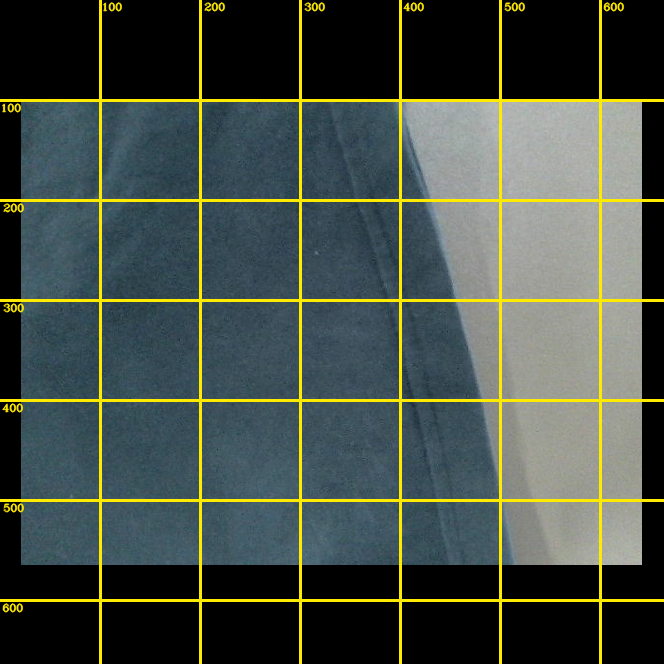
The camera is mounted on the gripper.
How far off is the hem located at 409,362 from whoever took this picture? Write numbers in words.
fifteen centimetres
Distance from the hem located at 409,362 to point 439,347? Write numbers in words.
one centimetre
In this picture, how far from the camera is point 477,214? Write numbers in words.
fifteen centimetres
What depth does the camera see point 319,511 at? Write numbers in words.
sixteen centimetres
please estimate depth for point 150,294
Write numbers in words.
sixteen centimetres
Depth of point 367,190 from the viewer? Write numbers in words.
fourteen centimetres
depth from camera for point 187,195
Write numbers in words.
fifteen centimetres
